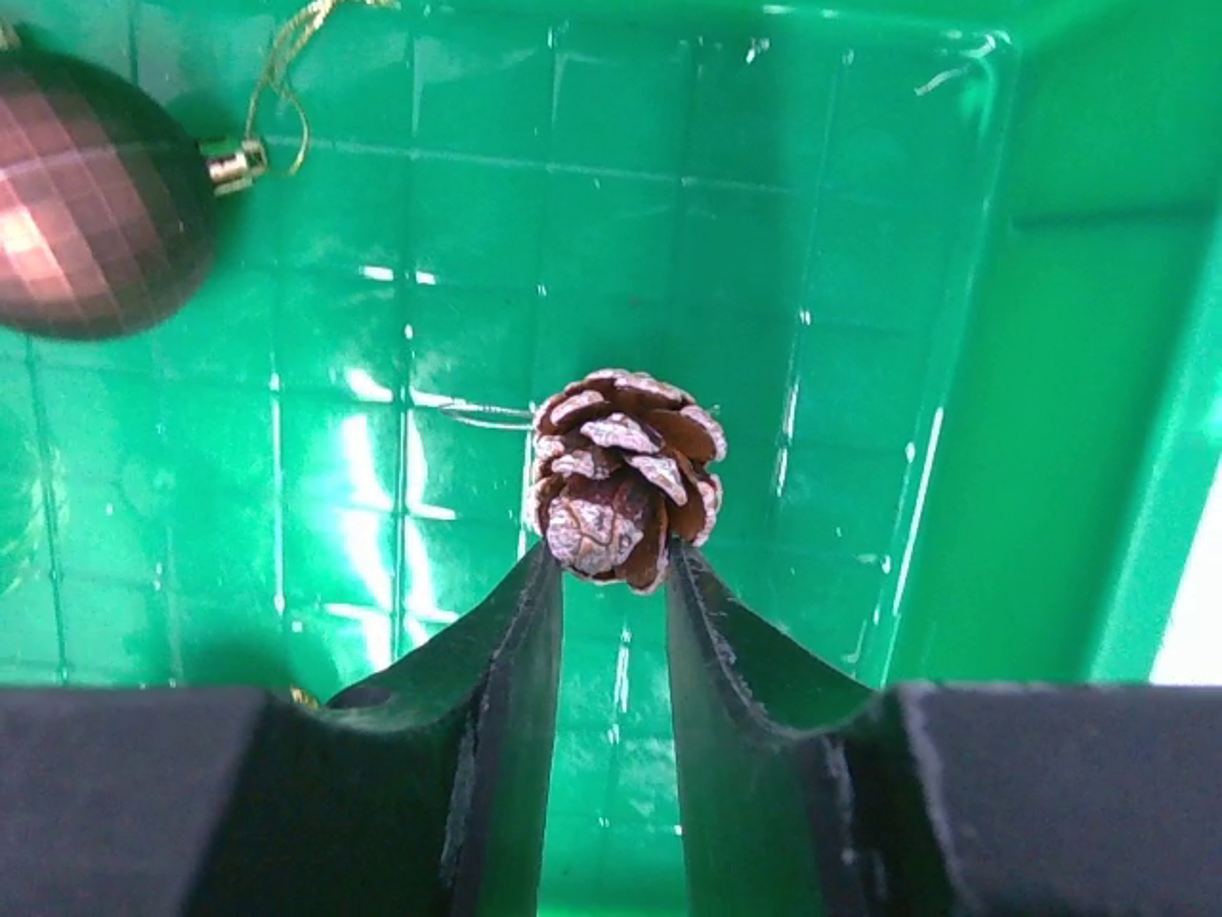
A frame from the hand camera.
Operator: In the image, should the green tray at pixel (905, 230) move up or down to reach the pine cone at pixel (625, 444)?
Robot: down
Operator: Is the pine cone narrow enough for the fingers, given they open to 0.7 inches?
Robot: no
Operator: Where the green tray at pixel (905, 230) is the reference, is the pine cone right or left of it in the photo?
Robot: left
